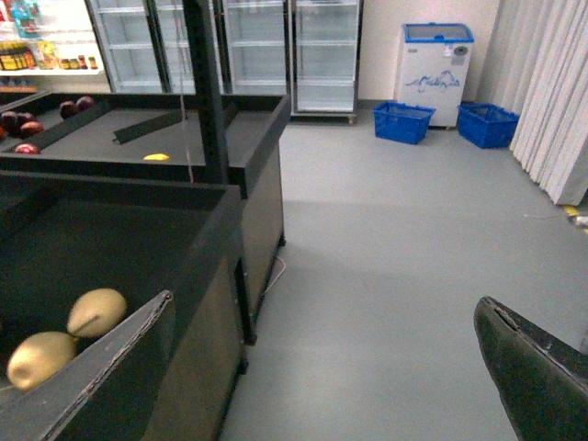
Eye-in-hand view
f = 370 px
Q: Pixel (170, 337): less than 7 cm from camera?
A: no
